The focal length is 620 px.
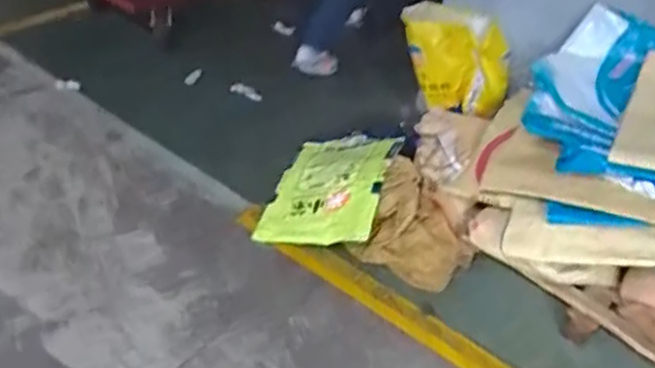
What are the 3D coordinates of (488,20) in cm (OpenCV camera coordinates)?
(51.9, -52.7, 198.7)

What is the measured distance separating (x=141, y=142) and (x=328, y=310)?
834 mm

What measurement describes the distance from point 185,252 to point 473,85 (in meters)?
1.062

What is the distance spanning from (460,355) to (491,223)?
1.186ft

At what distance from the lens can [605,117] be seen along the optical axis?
1.757 meters

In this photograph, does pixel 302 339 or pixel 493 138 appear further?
pixel 493 138

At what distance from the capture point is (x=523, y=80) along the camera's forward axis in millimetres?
1973

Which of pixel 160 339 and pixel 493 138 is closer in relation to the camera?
pixel 160 339

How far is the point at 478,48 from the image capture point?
1.980 m

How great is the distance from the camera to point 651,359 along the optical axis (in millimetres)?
1571

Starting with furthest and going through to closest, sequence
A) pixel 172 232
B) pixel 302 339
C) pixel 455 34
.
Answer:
1. pixel 455 34
2. pixel 172 232
3. pixel 302 339

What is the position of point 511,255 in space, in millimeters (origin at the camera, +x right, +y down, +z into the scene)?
(484, 186, 1621)

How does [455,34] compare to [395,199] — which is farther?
[455,34]

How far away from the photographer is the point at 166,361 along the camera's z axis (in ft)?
4.781

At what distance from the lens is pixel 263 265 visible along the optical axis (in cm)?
172.5

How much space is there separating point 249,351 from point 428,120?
0.936 metres

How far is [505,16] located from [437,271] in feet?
2.728

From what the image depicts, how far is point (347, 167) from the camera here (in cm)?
190.4

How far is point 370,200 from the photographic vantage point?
1.742 meters

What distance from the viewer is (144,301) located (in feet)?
5.173

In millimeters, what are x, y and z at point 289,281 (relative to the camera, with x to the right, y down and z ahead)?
(-105, 268, 1701)

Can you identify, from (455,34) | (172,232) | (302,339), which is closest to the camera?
(302,339)

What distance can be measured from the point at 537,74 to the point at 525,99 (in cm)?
8.4
